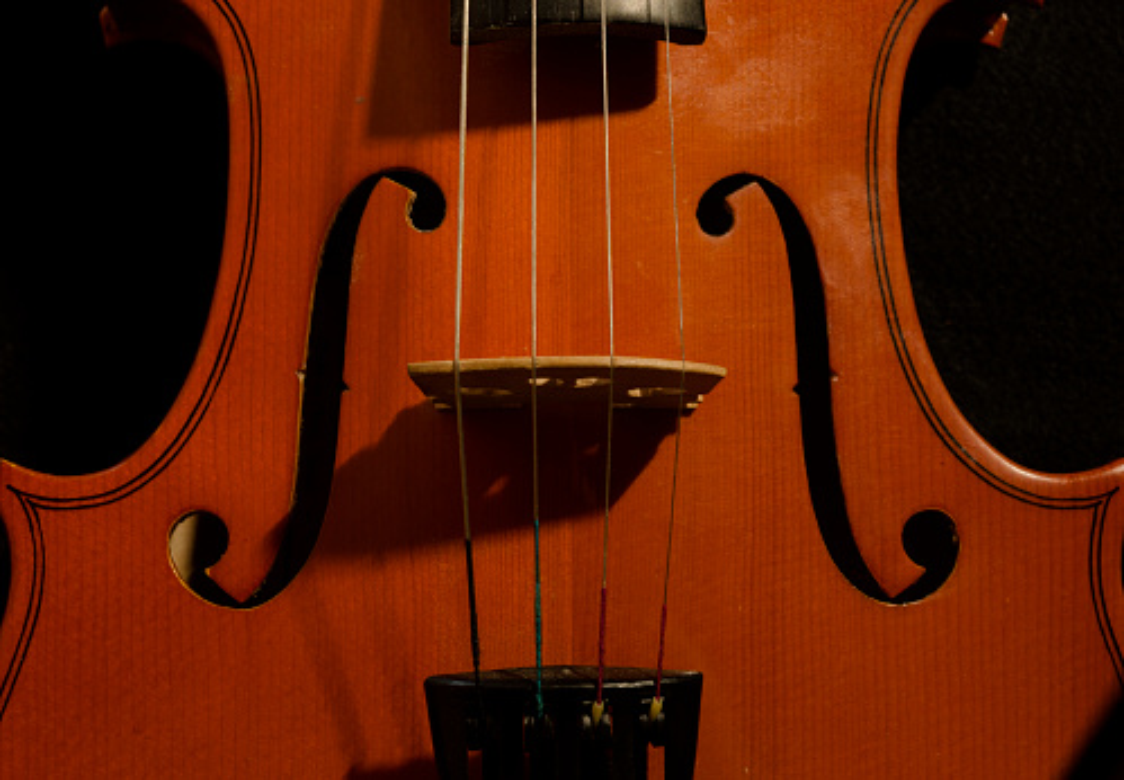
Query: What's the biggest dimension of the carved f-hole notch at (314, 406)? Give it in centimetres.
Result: Around 7.3 centimetres long.
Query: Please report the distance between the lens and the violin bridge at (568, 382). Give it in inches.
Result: Estimated at 8.3 inches.
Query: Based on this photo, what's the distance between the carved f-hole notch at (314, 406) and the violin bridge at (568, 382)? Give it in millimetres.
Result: Roughly 45 millimetres.
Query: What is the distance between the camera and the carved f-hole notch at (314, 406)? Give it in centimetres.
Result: Maybe 23.1 centimetres.
